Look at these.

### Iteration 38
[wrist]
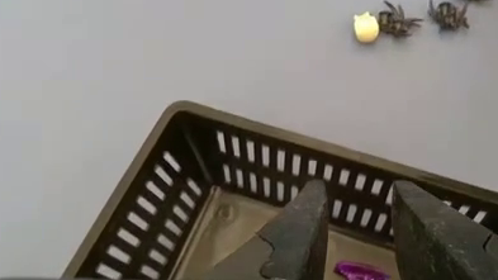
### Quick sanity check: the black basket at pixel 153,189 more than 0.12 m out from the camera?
Yes

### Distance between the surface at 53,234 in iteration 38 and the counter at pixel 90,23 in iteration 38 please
0.140 m

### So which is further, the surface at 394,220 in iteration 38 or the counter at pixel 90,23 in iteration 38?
The counter at pixel 90,23 in iteration 38


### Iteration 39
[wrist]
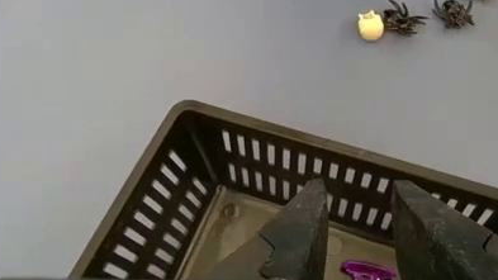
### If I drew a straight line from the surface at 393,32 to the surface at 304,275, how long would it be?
0.222 m

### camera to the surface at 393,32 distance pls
0.250 m

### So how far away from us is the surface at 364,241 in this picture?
0.187 m

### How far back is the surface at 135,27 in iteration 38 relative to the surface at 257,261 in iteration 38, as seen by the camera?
0.212 m


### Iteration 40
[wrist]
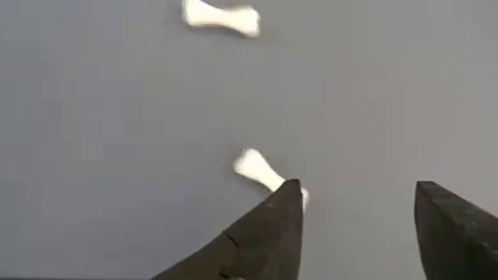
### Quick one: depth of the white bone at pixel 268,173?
0.132 m

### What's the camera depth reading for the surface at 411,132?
0.157 m

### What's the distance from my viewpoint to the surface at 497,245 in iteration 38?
0.064 m

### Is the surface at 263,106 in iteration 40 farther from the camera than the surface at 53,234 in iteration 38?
No

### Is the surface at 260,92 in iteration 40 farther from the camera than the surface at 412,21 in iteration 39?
No

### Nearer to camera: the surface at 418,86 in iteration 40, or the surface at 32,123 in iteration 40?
The surface at 32,123 in iteration 40

